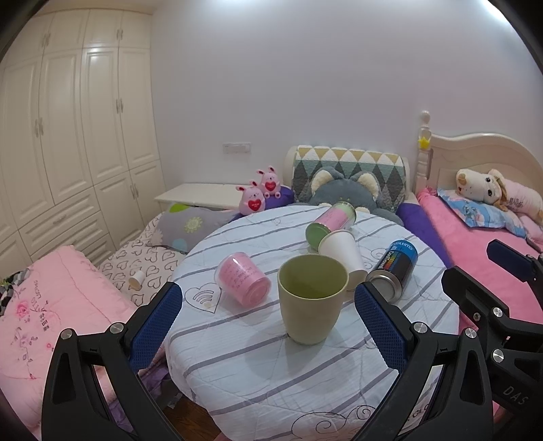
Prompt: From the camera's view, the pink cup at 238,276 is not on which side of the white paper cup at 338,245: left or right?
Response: Right

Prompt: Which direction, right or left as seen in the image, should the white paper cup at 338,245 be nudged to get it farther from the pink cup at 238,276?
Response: Right

